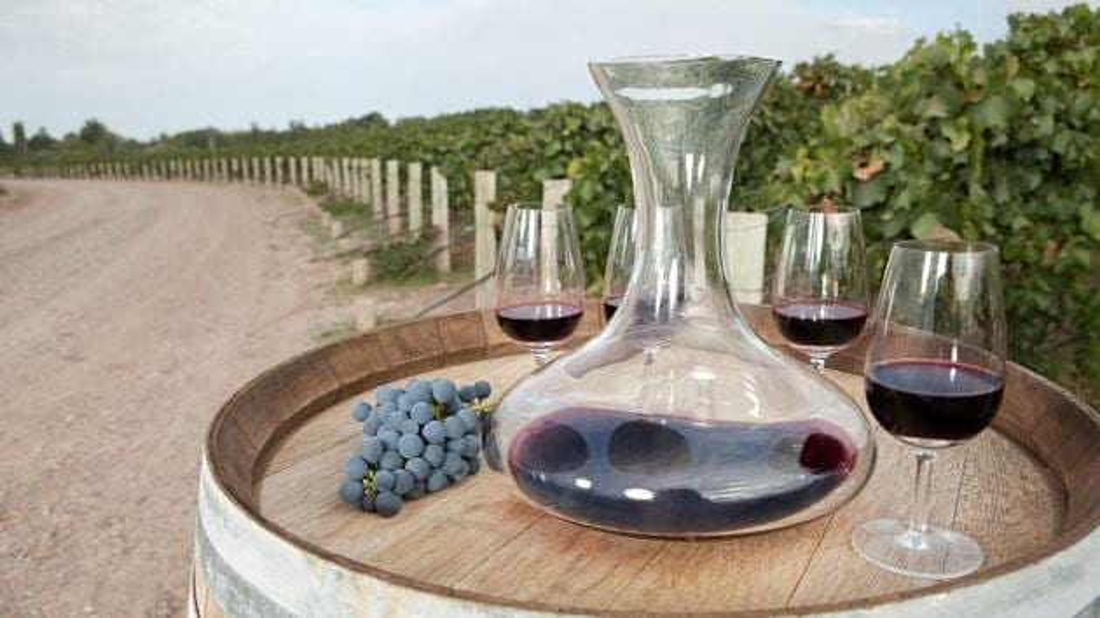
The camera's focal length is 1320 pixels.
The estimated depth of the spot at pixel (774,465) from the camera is 67.4 centimeters.
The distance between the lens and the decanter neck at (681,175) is 69.8 centimeters.
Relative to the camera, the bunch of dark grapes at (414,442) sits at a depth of 73.2 centimeters.
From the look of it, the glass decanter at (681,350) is 73.1 centimeters from the camera.
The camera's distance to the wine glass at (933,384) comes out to 68.8 centimeters.
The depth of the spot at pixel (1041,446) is 78.9 centimeters.
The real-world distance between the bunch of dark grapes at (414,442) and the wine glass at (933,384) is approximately 28.0 centimeters.
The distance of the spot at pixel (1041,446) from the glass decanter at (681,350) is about 23.6 centimeters.
